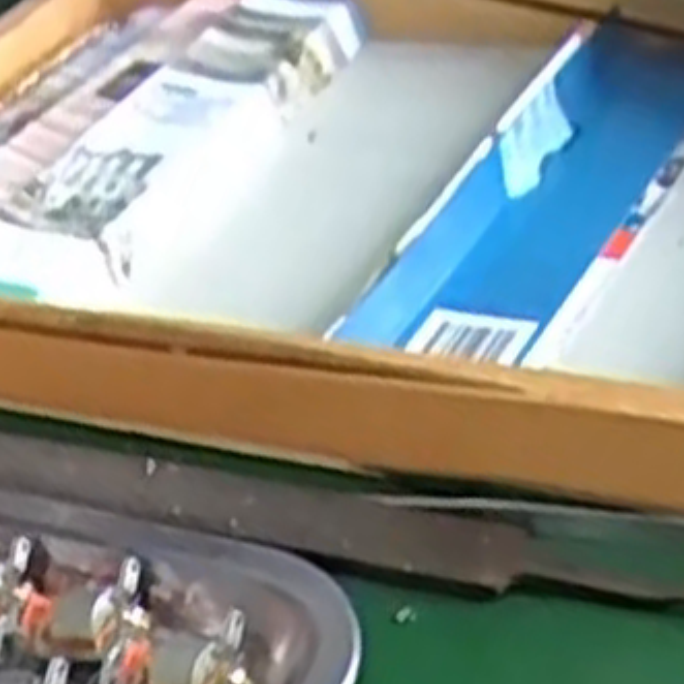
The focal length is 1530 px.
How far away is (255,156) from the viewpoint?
620 mm

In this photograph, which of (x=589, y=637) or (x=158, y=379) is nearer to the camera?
(x=589, y=637)

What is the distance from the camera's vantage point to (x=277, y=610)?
37.7 centimetres

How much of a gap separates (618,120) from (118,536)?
0.937 ft

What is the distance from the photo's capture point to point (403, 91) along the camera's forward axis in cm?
63.7

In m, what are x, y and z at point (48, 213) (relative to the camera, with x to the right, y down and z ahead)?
(-0.107, -0.047, 0.554)

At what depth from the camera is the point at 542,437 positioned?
1.327 feet

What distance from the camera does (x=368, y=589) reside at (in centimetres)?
39.7

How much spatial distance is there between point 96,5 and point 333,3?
12.5 cm

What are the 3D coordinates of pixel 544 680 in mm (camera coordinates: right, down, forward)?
(48, 81, 368)

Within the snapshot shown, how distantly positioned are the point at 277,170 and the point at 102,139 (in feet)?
0.235

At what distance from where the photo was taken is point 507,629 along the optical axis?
383 mm

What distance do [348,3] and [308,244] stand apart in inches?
5.91

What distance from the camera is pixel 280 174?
2.025 feet

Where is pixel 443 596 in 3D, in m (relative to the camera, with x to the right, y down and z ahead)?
(0.026, 0.065, 0.394)

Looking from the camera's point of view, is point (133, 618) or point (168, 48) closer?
point (133, 618)

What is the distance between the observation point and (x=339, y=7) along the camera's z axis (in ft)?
2.299

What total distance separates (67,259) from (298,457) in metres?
0.136

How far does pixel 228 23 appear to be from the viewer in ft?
2.272

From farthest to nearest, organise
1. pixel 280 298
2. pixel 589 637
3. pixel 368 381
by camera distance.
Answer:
pixel 280 298, pixel 368 381, pixel 589 637

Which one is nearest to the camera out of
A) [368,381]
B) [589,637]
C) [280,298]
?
[589,637]

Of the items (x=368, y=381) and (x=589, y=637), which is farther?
(x=368, y=381)

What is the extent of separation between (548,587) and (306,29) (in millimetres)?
376
